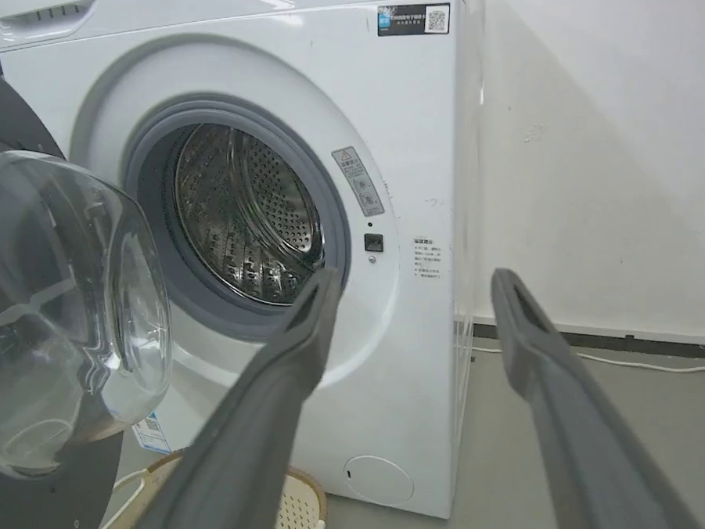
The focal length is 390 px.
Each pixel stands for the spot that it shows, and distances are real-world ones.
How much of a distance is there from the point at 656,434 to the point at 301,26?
924 millimetres

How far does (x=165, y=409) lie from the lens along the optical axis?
0.71m

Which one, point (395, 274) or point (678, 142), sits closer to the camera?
point (395, 274)

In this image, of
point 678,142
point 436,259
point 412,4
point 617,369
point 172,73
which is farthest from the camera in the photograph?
point 617,369

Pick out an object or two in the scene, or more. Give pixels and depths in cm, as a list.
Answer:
- machine [408, 136]: 37.5 cm

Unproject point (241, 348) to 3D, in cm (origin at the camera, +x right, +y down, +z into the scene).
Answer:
(-16.6, 12.7, 61.2)

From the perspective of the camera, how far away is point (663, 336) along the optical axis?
853mm

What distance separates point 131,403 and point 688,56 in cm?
102.1

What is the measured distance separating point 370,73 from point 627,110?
2.155ft

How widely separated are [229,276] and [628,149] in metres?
0.83

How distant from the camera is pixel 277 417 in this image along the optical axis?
0.08 meters

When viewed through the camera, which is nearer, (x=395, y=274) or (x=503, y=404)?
(x=395, y=274)

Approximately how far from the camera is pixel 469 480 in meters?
0.68

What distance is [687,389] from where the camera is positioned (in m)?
0.77

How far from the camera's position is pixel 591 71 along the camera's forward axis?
706mm

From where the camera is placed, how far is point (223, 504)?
6.1cm

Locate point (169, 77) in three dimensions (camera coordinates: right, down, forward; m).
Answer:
(-0.213, -0.219, 0.472)

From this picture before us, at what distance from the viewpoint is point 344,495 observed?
0.65 m
